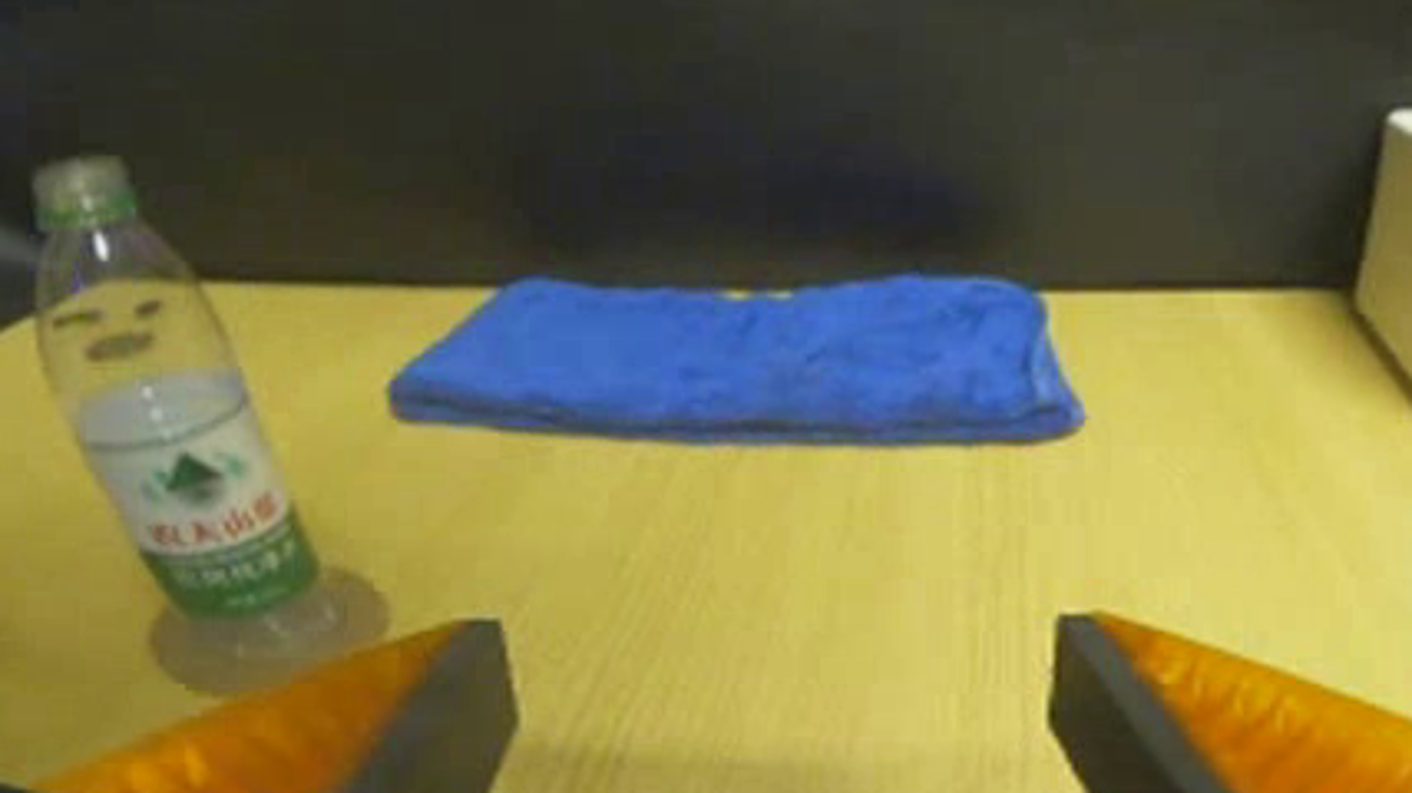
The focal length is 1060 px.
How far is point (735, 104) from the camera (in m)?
0.647
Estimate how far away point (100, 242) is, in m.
0.290
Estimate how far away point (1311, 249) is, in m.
0.661
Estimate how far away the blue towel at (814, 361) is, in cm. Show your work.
True size ≈ 37.4 cm
Opposite edges: (415, 361), (1056, 361)
Size in the image = 1056 − 415 = 641 px
Depth = focal length × true size / size in the image = 1060 × 37.4 / 641 = 61.8 cm
